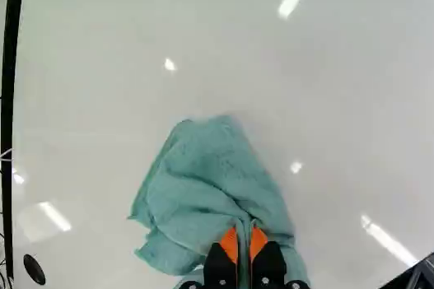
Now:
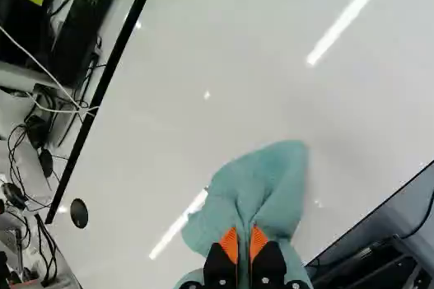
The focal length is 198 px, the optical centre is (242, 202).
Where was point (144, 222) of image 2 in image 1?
[101, 287]
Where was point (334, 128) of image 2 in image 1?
[308, 190]
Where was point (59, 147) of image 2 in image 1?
out of view
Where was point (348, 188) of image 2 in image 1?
[334, 268]
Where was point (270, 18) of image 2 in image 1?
[189, 14]
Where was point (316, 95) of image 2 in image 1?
[277, 141]
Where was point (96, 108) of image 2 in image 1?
[9, 151]
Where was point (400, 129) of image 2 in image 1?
[406, 195]
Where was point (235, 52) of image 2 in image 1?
[149, 74]
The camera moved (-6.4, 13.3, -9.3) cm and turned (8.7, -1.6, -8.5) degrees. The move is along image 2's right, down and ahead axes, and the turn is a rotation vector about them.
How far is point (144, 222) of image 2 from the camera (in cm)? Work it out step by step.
Same point in image 1: (101, 287)
Lens distortion: small
With the camera's turn undone = (101, 287) rotated by (-8.7, 1.6, 8.5) degrees = (86, 300)
Disparity in y = 300 - 222 = 78 px
Pixels from centre = 300 - 202 = 98 px
Depth = (focal length * move down - pixels from centre * move ahead) / disparity = (198 * 13.3 - 98 * (-9.3)) / 78 = (2633.4 - (-911.4)) / 78 = 3544.8 / 78 = 45.4 cm
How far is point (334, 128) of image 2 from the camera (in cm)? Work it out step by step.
Same point in image 1: (308, 190)
Lens distortion: small
With the camera's turn undone = (308, 190) rotated by (-8.7, 1.6, 8.5) degrees = (313, 231)
Disparity in y = 231 - 128 = 103 px
Pixels from centre = 231 - 202 = 29 px
Depth = (focal length * move down - pixels from centre * move ahead) / disparity = (198 * 13.3 - 29 * (-9.3)) / 103 = (2633.4 - (-269.7)) / 103 = 2903.1 / 103 = 28.2 cm
